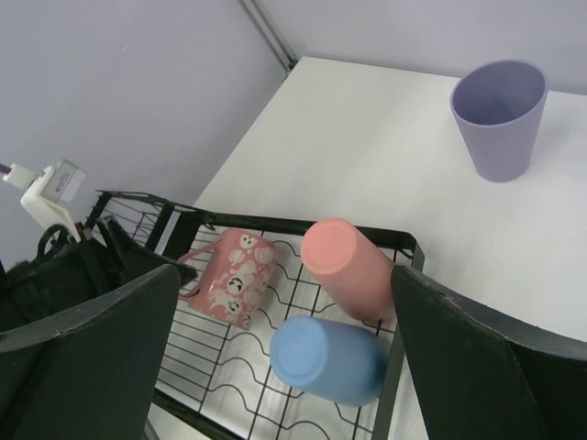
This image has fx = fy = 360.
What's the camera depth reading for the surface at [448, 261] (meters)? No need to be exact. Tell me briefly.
Estimated at 0.43 meters.
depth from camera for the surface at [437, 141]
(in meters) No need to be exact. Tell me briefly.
0.51 meters.
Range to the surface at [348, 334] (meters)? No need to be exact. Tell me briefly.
About 0.34 meters from the camera.
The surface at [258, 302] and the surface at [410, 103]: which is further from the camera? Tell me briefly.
The surface at [410, 103] is further away.
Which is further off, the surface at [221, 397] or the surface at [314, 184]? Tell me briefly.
The surface at [314, 184], I'd say.
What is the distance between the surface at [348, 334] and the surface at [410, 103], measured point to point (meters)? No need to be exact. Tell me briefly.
Close to 0.40 meters.
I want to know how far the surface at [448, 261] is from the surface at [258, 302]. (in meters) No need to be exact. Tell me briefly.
approx 0.24 meters
